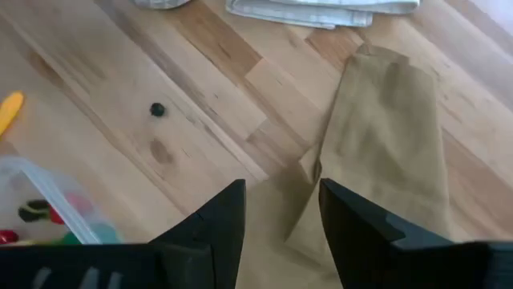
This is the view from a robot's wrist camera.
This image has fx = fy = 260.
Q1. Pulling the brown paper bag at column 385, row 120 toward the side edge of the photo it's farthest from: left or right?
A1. left

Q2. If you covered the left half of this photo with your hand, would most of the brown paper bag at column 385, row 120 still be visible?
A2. yes

